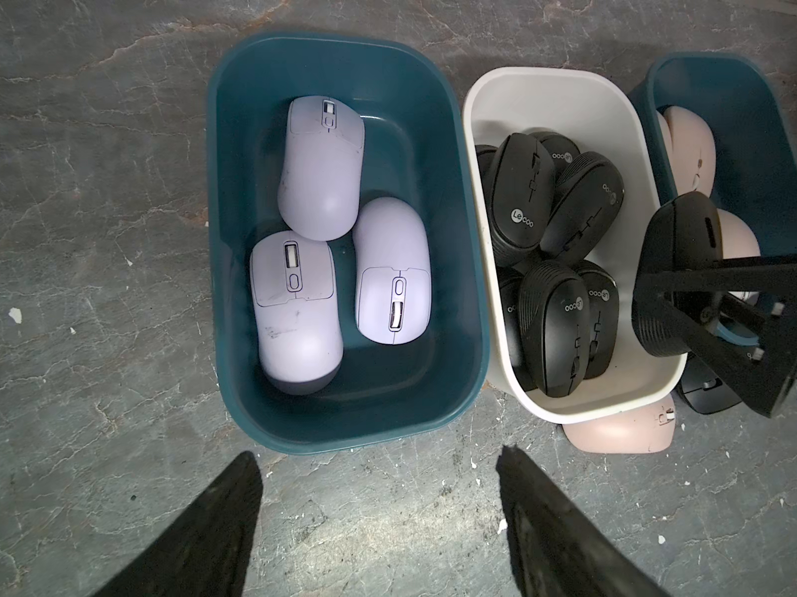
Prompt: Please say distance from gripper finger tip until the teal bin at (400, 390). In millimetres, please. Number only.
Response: 166

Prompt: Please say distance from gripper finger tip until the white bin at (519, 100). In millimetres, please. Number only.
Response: 294

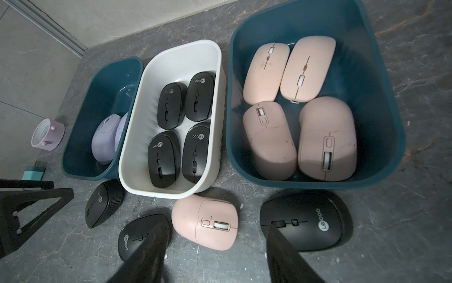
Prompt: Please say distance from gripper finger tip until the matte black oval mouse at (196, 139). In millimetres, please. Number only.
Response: 170

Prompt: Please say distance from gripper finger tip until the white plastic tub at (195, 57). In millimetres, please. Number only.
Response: 282

